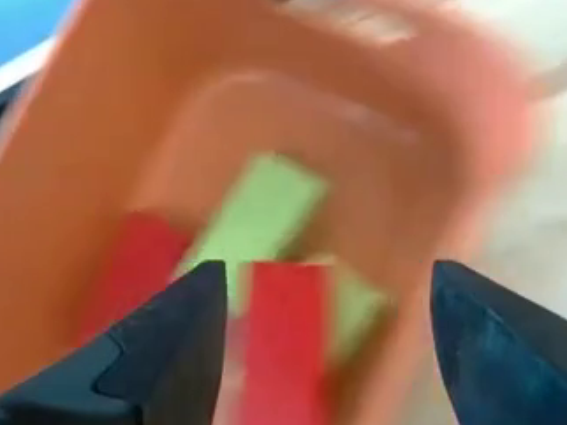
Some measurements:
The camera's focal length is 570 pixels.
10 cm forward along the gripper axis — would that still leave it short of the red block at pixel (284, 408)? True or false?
False.

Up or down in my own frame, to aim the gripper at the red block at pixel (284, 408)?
Down.

